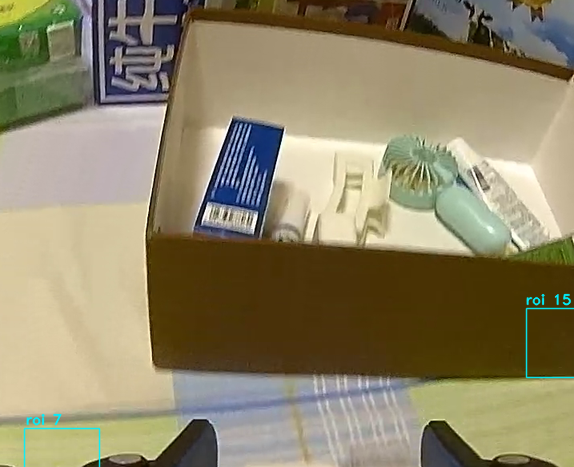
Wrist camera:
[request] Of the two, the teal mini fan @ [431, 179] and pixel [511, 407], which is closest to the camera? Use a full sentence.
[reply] Of the teal mini fan @ [431, 179] and pixel [511, 407], the lower depth value goes to pixel [511, 407].
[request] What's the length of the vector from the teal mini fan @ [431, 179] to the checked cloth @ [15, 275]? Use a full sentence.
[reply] The actual distance between the teal mini fan @ [431, 179] and the checked cloth @ [15, 275] is close to 32.3 cm.
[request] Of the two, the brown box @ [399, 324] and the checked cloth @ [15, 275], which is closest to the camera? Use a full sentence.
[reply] Between the brown box @ [399, 324] and the checked cloth @ [15, 275], the lens is nearest to the brown box.
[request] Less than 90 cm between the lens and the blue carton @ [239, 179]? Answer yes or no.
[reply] Yes.
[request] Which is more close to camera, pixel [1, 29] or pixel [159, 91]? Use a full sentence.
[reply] In the comparison between pixel [1, 29] and pixel [159, 91], the closer to the camera is pixel [1, 29].
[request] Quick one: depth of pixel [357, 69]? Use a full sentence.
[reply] The z-distance from the camera to pixel [357, 69] is 47.7 cm.
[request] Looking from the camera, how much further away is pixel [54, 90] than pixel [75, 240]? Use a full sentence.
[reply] Pixel [54, 90] is farther from the camera than pixel [75, 240] by 7.0 cm.
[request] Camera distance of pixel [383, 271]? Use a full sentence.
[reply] Measured from the camera, pixel [383, 271] is 28.9 cm away.
